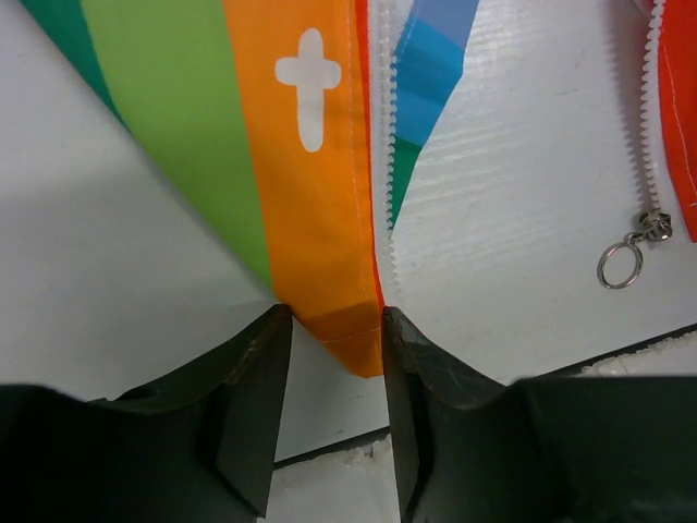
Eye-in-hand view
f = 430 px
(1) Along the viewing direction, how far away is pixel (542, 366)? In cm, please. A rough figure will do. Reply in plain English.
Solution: Relative to the camera, pixel (542, 366) sits at a depth of 19 cm.
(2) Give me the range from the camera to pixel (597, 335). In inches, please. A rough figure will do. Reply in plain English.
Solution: Pixel (597, 335) lies at roughly 8 in from the camera.
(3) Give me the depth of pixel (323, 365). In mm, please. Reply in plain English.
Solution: The z-distance from the camera to pixel (323, 365) is 172 mm.
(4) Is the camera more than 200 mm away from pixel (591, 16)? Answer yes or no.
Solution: No
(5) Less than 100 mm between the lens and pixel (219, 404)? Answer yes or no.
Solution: Yes
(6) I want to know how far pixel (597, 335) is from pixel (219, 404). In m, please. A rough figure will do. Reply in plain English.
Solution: Pixel (597, 335) and pixel (219, 404) are 0.18 m apart.
